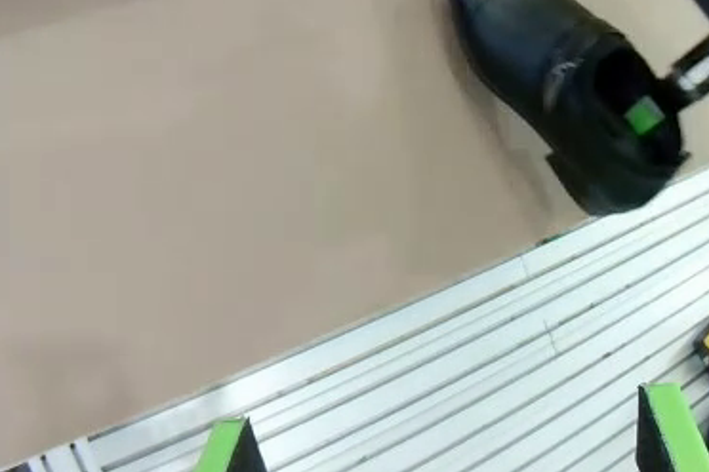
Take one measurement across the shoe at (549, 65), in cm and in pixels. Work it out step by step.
True span: about 10.2 cm
Endpoints: (503, 102), (605, 23)
Span in pixels = sqrt((605 - 503)^2 + (102 - 23)^2) = 129 px
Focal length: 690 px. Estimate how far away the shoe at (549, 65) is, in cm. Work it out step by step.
Depth = focal length * true span / span in pixels = 690 * 10.2 / 129 = 54.6 cm
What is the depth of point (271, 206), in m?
0.487
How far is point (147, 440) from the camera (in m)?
0.543
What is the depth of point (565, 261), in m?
0.765
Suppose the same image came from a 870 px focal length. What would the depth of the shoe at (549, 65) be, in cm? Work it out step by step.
Depth = focal length * true span / span in pixels = 870 * 10.2 / 129 = 68.8 cm
